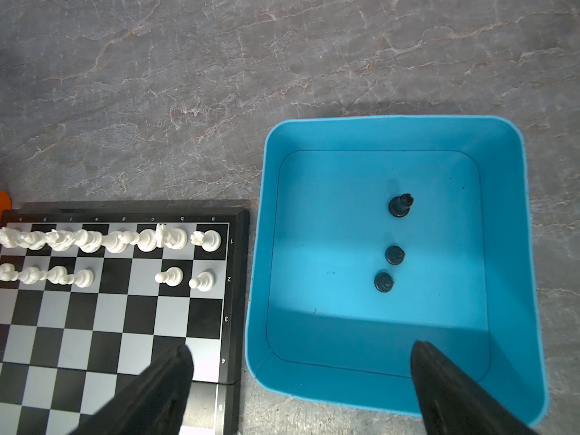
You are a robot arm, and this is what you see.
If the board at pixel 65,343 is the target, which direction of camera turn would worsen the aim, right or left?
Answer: right
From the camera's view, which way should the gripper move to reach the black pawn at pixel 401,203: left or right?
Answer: right
